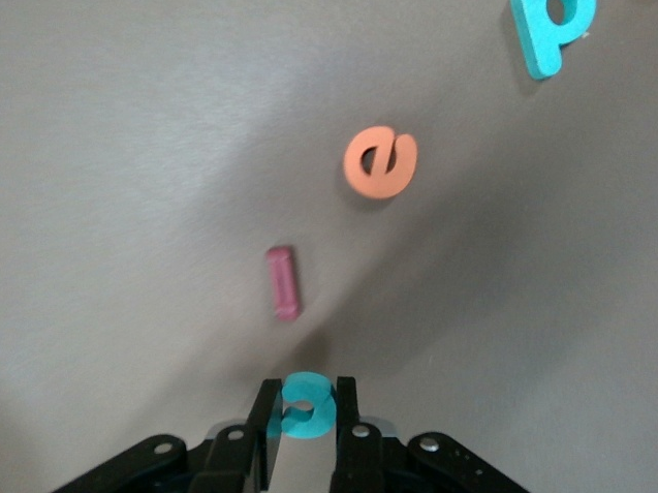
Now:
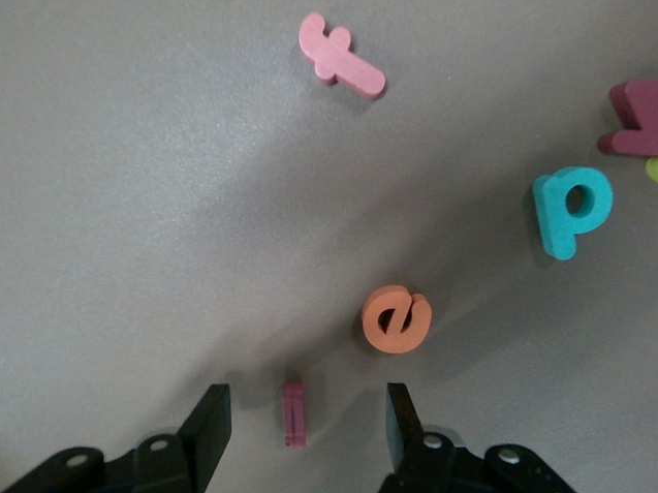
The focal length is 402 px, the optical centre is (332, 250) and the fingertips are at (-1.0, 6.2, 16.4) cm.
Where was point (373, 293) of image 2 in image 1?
[353, 136]
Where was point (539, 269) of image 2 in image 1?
[525, 97]
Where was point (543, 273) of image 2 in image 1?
[530, 102]
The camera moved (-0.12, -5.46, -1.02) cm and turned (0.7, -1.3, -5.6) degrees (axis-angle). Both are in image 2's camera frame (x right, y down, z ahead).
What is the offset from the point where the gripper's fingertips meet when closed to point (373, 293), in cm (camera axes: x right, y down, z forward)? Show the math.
In image 1: (353, 136)
Lens distortion: small
With the camera's turn undone = (353, 136) rotated by (-0.7, 1.3, 5.6) degrees = (373, 144)
Parallax in y = 144 - 293 = -149 px
Pixels from centre = 144 - 250 = -106 px
Depth = (focal length · move down - pixels from centre · move ahead) / parallax = (402 · (-5.46) - (-106) · (-1.02)) / (-149) = (-2194.92 - 108.12) / (-149) = -2303.04 / (-149) = 15.5 cm
Right of the camera = (x - centre x) · depth / focal length = (373 - 332) · 15.5 / 402 = 1.6 cm
Down from the camera = (y - centre y) · depth / focal length = (293 - 250) · 15.5 / 402 = 1.7 cm
Offset = (right, down, depth) - fingertips = (1.6, 1.7, 15.5) - (-1.0, 6.2, 16.4) = (2.6, -4.5, -0.9) cm
Would the fingertips close on that exact spot? no
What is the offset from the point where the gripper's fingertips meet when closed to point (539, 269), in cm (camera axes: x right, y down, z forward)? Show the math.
In image 1: (525, 97)
Lens distortion: small
With the camera's turn undone = (525, 97) rotated by (-0.7, 1.3, 5.6) degrees = (549, 121)
Parallax in y = 121 - 269 = -148 px
Pixels from centre = 121 - 250 = -129 px
Depth = (focal length · move down - pixels from centre · move ahead) / parallax = (402 · (-5.46) - (-129) · (-1.02)) / (-148) = (-2194.92 - 131.58) / (-148) = -2326.5 / (-148) = 15.7 cm
Right of the camera = (x - centre x) · depth / focal length = (539 - 332) · 15.7 / 402 = 8.1 cm
Down from the camera = (y - centre y) · depth / focal length = (269 - 250) · 15.7 / 402 = 0.7 cm
Offset = (right, down, depth) - fingertips = (8.1, 0.7, 15.7) - (-1.0, 6.2, 16.4) = (9.1, -5.5, -0.7) cm
Would the fingertips close on that exact spot? no
